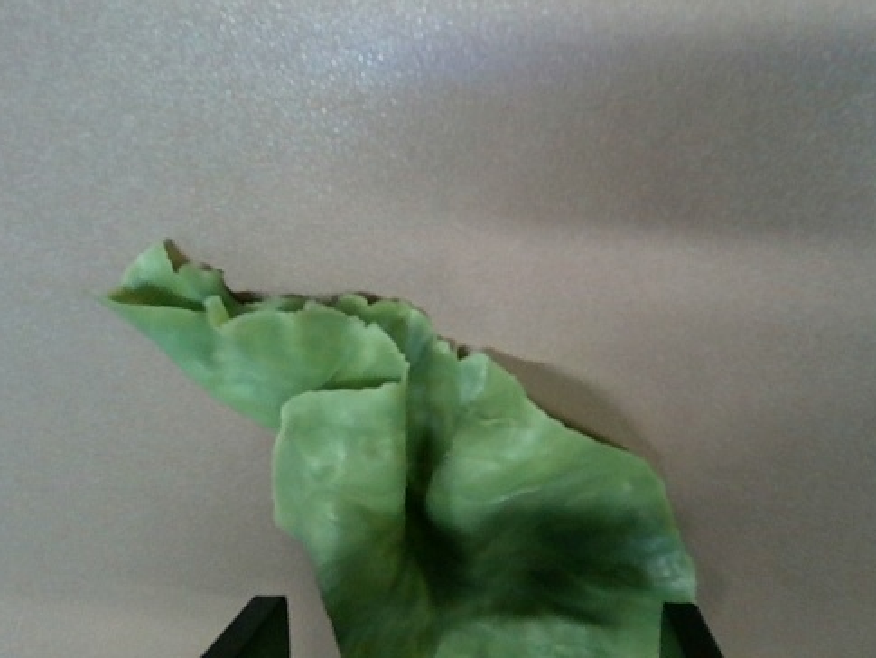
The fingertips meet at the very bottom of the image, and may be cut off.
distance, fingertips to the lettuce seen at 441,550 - 3 centimetres
